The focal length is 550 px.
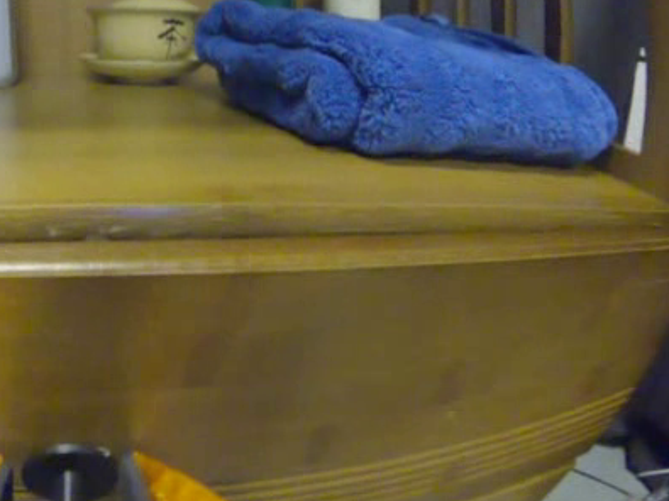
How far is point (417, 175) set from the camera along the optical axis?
18.5 centimetres

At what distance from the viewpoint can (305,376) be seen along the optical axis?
0.465 feet

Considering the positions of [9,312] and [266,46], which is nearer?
[9,312]

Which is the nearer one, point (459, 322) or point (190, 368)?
point (190, 368)

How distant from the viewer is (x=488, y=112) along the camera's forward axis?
20.2cm

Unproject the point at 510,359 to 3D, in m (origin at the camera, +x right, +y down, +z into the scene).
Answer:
(0.063, 0.039, 0.179)

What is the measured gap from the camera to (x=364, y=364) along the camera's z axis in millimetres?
149

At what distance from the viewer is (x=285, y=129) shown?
0.228m

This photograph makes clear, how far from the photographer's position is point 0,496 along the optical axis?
0.094 m

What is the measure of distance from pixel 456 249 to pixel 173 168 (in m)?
0.084

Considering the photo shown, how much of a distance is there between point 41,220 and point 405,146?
13.2cm

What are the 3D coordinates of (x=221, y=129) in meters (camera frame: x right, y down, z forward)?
(-0.043, -0.055, 0.214)

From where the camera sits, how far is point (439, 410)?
6.87 inches

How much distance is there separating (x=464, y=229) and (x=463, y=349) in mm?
39

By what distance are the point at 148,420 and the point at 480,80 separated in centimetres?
17.6

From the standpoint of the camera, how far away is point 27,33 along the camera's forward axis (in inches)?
14.65

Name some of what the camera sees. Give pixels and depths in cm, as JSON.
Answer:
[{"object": "drawer", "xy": [60, 374], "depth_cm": 11.2}, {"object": "countertop", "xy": [60, 180], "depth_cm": 13.0}, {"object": "blue towel", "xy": [407, 83], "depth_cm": 18.7}, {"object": "lidded cup", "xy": [143, 33], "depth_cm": 31.7}]

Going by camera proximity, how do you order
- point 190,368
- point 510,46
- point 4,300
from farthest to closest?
point 510,46 → point 190,368 → point 4,300
